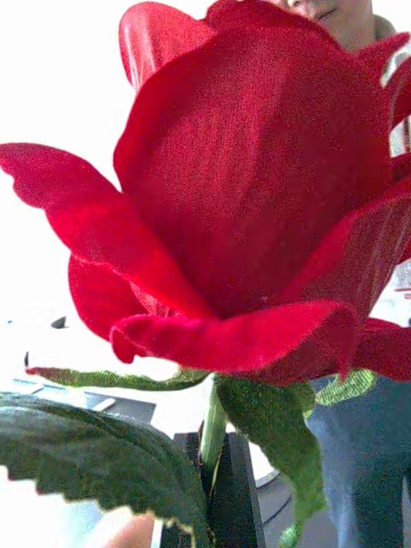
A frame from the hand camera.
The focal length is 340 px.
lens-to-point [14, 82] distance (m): 2.41
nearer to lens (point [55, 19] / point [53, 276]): point [55, 19]
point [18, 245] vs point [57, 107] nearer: point [57, 107]
